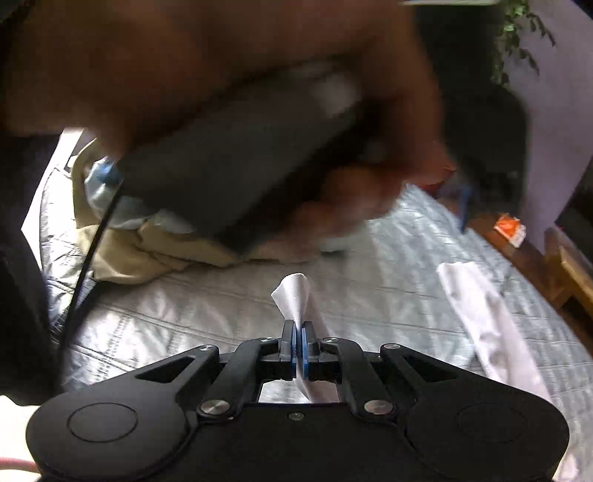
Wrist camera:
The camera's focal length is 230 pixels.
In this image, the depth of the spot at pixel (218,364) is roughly 8.6 centimetres.
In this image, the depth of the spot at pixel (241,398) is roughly 6.1 centimetres.
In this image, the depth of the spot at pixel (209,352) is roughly 8.4 centimetres.
